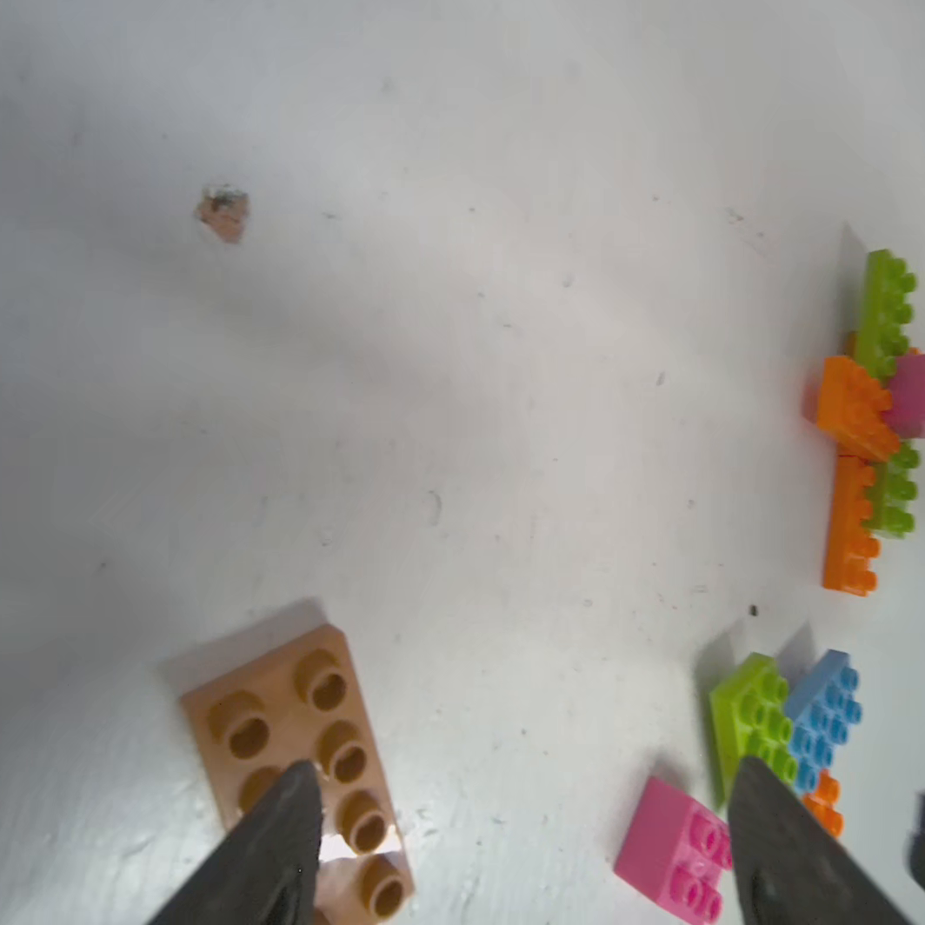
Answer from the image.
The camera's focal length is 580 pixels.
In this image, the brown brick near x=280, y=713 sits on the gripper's left.
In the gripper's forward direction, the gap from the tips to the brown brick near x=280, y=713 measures 2.0 cm.
